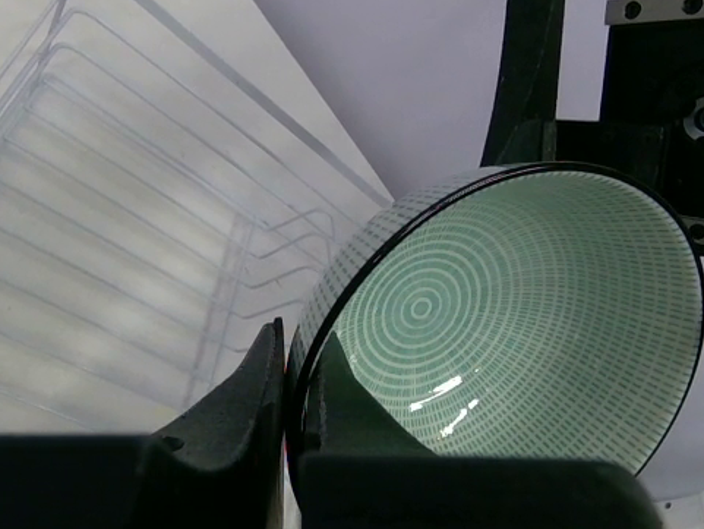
### Give the 3D distance separating the spot at pixel [59, 71] and the spot at pixel [518, 326]. (in millimetres) Roughly is fine. Number only.
416

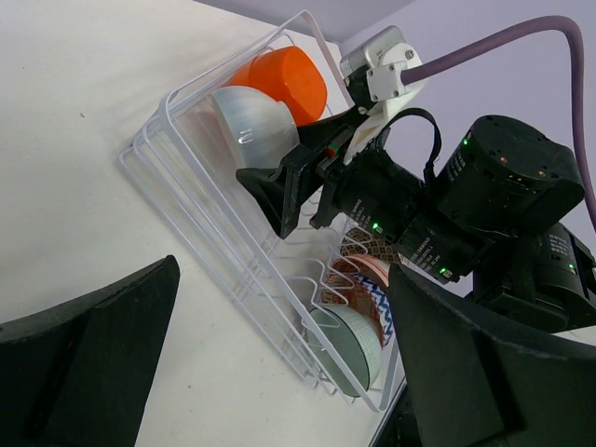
### Give the 3D distance separating the spot at pixel [523, 82] and the spot at pixel [338, 380]. (in millimetres) Roughly is fine. Number only.
623

